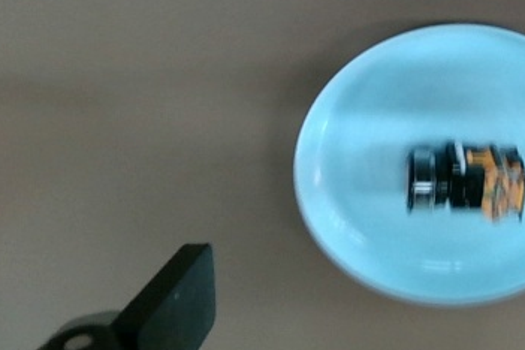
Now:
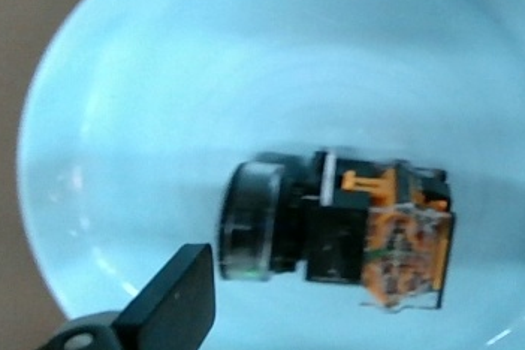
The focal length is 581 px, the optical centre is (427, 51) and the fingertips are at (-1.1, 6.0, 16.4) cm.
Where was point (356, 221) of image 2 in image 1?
[479, 179]
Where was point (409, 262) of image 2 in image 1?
[504, 198]
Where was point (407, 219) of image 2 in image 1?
[503, 176]
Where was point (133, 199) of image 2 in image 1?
[347, 176]
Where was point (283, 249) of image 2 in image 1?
[441, 195]
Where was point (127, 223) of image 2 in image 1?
[346, 189]
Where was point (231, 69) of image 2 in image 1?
[396, 104]
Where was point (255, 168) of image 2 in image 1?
[419, 153]
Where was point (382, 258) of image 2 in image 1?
[491, 197]
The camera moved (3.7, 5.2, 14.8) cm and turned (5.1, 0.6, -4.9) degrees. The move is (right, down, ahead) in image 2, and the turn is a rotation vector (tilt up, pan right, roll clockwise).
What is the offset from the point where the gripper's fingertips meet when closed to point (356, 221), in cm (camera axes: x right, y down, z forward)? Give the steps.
In image 1: (479, 179)
Lens distortion: small
With the camera's turn undone = (479, 179) rotated by (-5.1, -0.6, 4.9) degrees = (460, 238)
Shift in x = 460 − 356 = 104 px
Pixels from centre = 460 − 427 = 33 px
Depth = (focal length × move right − pixels from centre × move ahead) ÷ shift = (581 × 3.7 − 33 × 14.8) ÷ 104 = (2149.7 − 488.4) ÷ 104 = 1661.3 ÷ 104 = 16.0 cm
Right of the camera = (x − centre x) × depth ÷ focal length = (356 − 427) × 16.0 ÷ 581 = -2.0 cm
Down from the camera = (y − centre y) × depth ÷ focal length = (221 − 51) × 16.0 ÷ 581 = 4.7 cm
Offset = (right, down, depth) − fingertips = (-2.0, 4.7, 16.0) − (-1.1, 6.0, 16.4) = (-0.9, -1.3, -0.4) cm
If I closed now, would that point be between the fingertips? maybe
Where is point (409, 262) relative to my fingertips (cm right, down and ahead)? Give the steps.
In image 1: (504, 198)
Lens distortion: small
With the camera's turn undone = (504, 198) rotated by (-5.1, -0.6, 4.9) degrees = (484, 260)
Shift in x = 484 − 409 = 75 px
Pixels from centre = 484 − 427 = 57 px
Depth = (focal length × move right − pixels from centre × move ahead) ÷ shift = (581 × 3.7 − 57 × 14.8) ÷ 75 = (2149.7 − 843.6) ÷ 75 = 1306.1 ÷ 75 = 17.4 cm
Right of the camera = (x − centre x) × depth ÷ focal length = (409 − 427) × 17.4 ÷ 581 = -0.5 cm
Down from the camera = (y − centre y) × depth ÷ focal length = (262 − 51) × 17.4 ÷ 581 = 6.3 cm
Offset = (right, down, depth) − fingertips = (-0.5, 6.3, 17.4) − (-1.1, 6.0, 16.4) = (0.6, 0.3, 1.0) cm
If I closed now, would that point be between the fingertips? maybe
